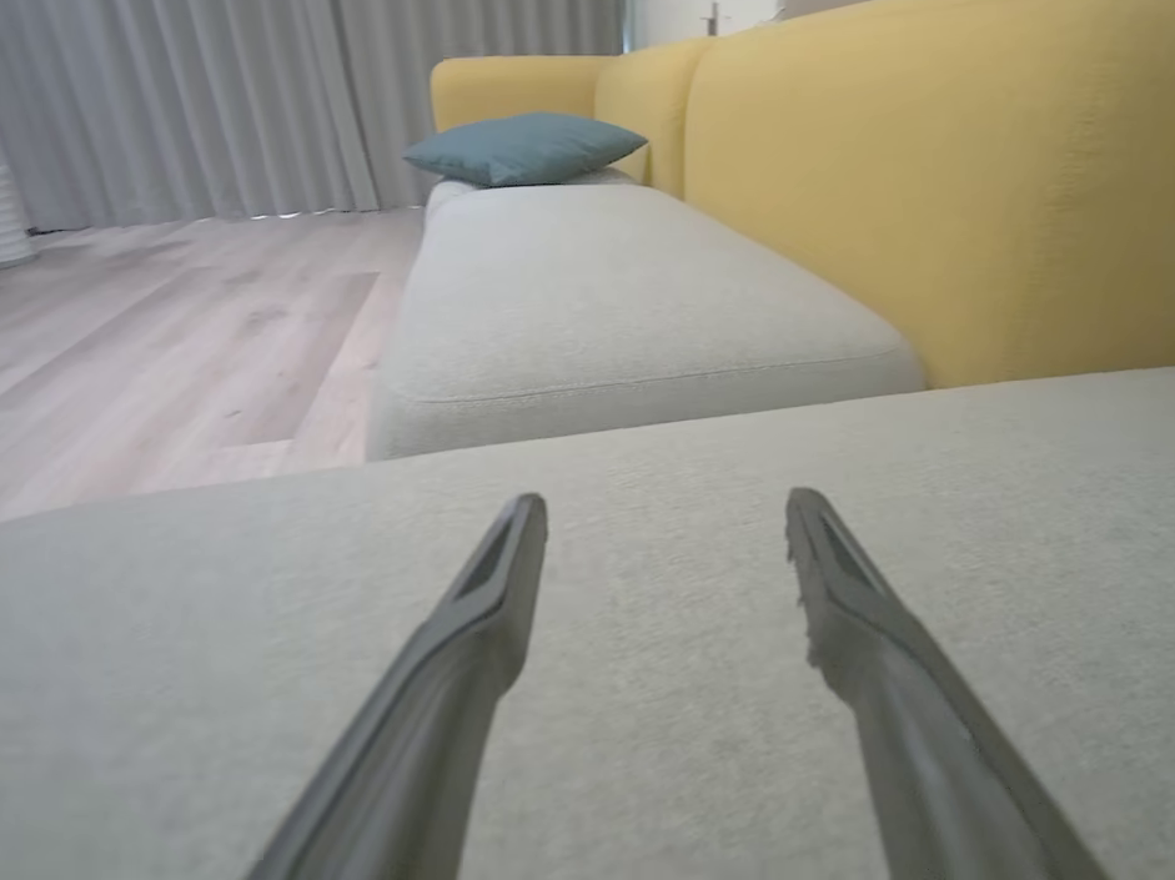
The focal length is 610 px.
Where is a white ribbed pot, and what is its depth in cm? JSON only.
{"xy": [5, 239], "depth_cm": 229.6}
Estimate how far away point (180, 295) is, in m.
1.935
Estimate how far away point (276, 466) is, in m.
1.045
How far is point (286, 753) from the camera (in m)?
0.193
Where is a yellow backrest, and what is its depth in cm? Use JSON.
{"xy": [1004, 147], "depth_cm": 55.0}
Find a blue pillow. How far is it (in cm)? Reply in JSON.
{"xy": [538, 147], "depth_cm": 148.2}
